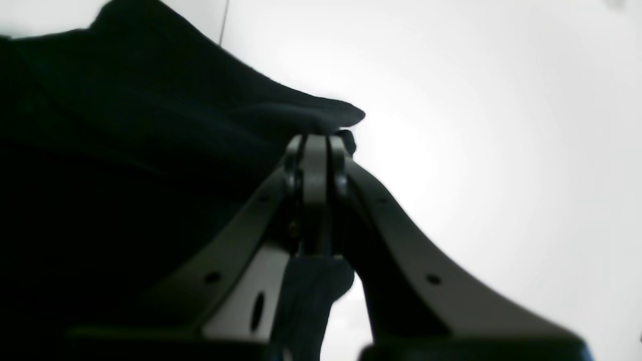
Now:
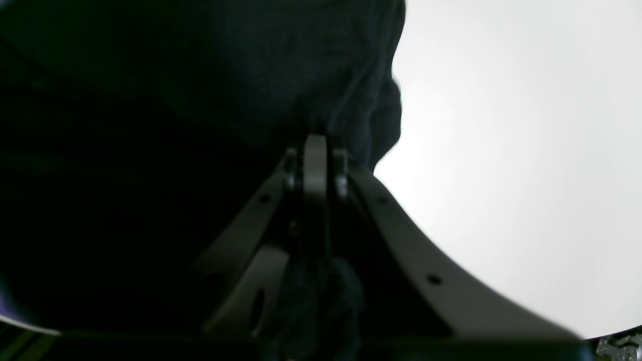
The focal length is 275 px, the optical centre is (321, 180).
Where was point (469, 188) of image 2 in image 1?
hidden
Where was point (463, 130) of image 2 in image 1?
hidden
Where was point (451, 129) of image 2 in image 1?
hidden
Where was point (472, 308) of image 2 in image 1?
on the gripper
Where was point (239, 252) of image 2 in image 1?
on the gripper
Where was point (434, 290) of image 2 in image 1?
on the gripper
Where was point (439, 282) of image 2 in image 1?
on the gripper
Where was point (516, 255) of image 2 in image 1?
out of view
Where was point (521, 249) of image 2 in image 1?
out of view
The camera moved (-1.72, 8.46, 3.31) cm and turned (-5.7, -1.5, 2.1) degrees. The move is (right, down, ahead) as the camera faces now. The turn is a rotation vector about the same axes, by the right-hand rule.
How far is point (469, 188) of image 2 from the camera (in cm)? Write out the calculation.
In image 1: hidden, so can't triangulate
Depth ≈ 21.4 cm
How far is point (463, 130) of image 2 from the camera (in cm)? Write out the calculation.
In image 1: hidden, so can't triangulate
Depth ≈ 20.7 cm
